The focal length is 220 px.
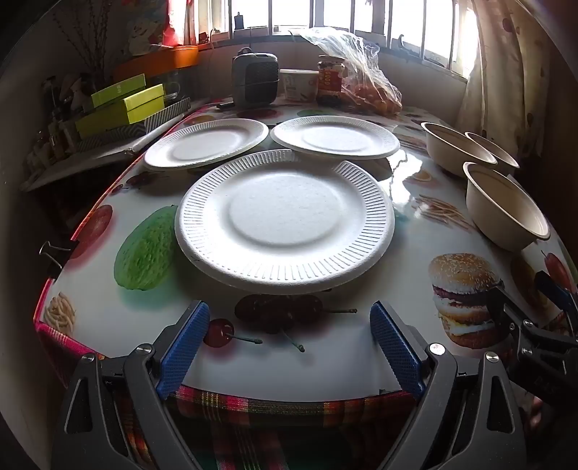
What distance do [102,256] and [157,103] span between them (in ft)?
1.65

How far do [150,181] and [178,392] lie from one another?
0.748 ft

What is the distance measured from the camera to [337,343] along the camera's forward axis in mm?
107

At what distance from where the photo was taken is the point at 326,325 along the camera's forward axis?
4.50 inches

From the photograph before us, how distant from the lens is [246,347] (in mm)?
106

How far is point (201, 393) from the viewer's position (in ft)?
0.29

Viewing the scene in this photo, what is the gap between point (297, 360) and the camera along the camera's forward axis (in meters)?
0.10

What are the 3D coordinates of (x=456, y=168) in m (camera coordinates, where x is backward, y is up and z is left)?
(-0.219, 0.098, -0.223)

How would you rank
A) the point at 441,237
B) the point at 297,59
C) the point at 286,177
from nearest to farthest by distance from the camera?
1. the point at 441,237
2. the point at 286,177
3. the point at 297,59

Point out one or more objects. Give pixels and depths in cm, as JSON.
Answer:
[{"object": "jar", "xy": [330, 78], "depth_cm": 41.1}]

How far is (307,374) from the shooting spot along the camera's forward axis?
0.10 metres

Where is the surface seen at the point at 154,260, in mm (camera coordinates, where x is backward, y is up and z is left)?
(-144, -13, 99)

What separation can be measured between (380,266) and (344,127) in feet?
0.88

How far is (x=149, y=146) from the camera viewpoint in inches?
15.57

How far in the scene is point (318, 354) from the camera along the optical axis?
103mm

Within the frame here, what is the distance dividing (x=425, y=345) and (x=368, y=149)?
0.25m

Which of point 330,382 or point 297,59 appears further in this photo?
point 297,59
